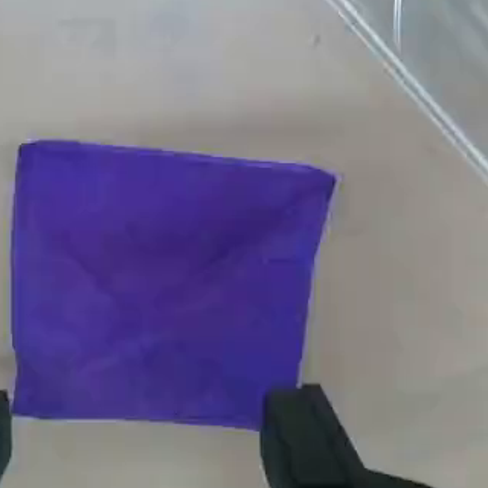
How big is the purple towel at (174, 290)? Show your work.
Physical size ≈ 28.8 cm
Opposite edges: (13, 275), (307, 304)
Size in pixels = √((307 − 13)² + (304 − 275)²) = 295 px
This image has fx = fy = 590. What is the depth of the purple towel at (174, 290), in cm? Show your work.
Depth = focal length × physical size / size in pixels = 590 × 28.8 / 295 = 57.6 cm
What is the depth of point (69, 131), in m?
0.532
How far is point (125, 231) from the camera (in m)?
0.556
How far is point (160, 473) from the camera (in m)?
0.635
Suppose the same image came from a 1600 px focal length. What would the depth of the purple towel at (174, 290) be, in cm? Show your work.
Depth = focal length × physical size / size in pixels = 1600 × 28.8 / 295 = 156.2 cm
